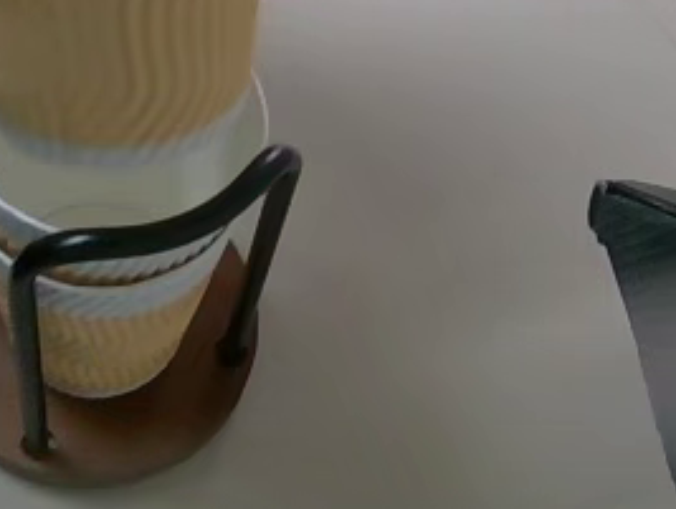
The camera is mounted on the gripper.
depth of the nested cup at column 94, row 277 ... 21.6 cm
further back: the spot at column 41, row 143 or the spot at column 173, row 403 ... The spot at column 173, row 403
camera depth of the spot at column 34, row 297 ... 21.5 cm
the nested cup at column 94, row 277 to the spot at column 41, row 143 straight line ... 3.9 cm
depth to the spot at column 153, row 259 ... 21.3 cm
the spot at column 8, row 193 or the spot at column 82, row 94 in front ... The spot at column 82, row 94
